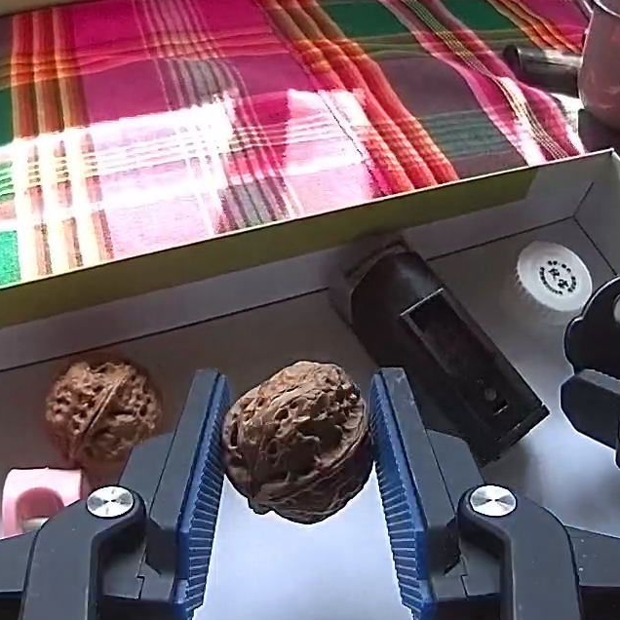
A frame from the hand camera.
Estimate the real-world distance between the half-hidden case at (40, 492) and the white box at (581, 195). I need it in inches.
7.6 inches

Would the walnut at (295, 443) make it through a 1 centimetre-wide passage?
no

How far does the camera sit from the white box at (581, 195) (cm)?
20.0 centimetres

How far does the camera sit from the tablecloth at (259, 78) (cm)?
24.4 centimetres

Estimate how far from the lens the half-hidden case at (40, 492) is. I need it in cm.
11.2 centimetres

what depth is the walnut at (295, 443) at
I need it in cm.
9.8 centimetres

